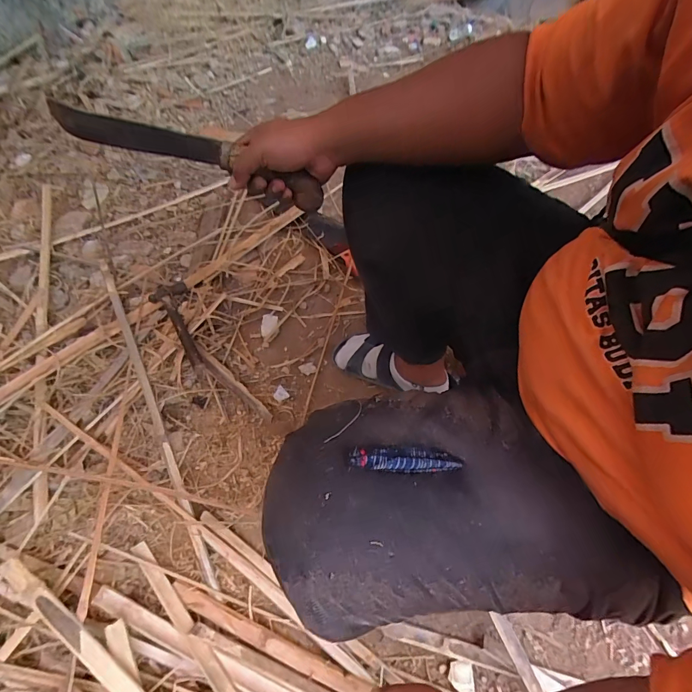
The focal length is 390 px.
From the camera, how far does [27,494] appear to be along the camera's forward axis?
655 mm

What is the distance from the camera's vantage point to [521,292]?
1.763ft

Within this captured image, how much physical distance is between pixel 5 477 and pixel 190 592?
1.211ft

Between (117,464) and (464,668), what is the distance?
632mm

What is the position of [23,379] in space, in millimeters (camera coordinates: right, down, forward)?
(-569, 59, 679)

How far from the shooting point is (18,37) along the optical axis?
4.912 ft

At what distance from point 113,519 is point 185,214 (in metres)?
0.731

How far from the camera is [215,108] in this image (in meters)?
1.345

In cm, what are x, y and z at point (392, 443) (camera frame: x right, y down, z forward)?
(3.4, 7.2, 28.6)

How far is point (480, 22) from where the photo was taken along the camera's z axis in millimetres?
1619

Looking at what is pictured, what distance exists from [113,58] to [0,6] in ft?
1.454

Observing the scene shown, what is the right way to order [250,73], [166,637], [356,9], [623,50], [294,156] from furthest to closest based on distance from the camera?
[356,9]
[250,73]
[166,637]
[294,156]
[623,50]

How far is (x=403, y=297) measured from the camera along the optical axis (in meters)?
0.532

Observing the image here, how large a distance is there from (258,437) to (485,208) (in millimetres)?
549

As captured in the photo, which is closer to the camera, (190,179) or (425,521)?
(425,521)

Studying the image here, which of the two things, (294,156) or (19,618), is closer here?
(294,156)

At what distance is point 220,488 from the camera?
69.3 centimetres

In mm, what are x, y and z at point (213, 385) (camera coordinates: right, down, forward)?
(-267, 80, 779)

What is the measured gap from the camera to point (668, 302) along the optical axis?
0.232 metres

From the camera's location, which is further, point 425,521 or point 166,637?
point 166,637

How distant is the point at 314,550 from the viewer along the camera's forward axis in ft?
0.856

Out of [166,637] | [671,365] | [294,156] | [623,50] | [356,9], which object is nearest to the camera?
[671,365]

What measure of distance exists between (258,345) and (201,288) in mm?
185
